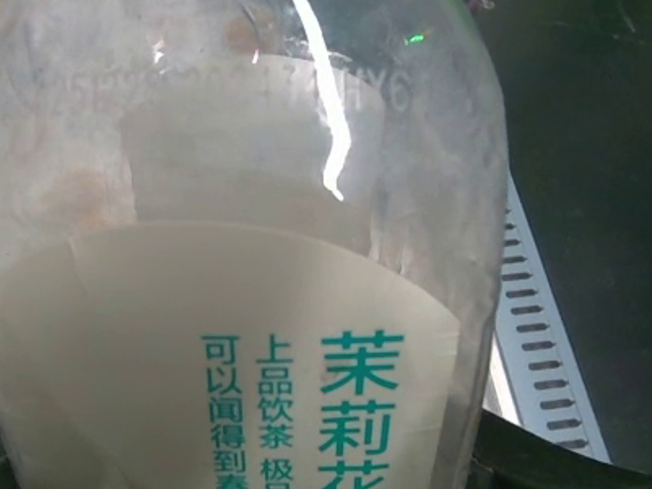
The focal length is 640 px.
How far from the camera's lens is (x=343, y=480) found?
66mm

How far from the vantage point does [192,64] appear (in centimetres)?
5.4

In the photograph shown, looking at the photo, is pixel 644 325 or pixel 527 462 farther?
pixel 644 325

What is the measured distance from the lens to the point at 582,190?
43.0cm

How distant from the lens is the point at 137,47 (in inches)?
2.13

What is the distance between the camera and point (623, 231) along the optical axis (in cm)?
41.8

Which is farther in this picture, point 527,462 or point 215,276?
point 527,462

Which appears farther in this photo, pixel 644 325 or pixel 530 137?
pixel 530 137

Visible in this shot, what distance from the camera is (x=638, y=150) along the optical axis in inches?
17.66

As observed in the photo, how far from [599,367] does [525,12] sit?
27.5 centimetres

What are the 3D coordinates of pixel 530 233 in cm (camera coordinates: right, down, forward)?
(12.5, -0.7, 41.2)

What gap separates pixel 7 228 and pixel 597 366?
0.37 m

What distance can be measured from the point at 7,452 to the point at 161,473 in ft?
0.07

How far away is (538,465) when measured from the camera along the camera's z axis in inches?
3.12

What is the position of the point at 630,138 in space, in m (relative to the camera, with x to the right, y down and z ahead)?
(0.200, -0.070, 0.453)

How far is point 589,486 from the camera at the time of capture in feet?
0.23

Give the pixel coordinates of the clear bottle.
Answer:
(217, 366)
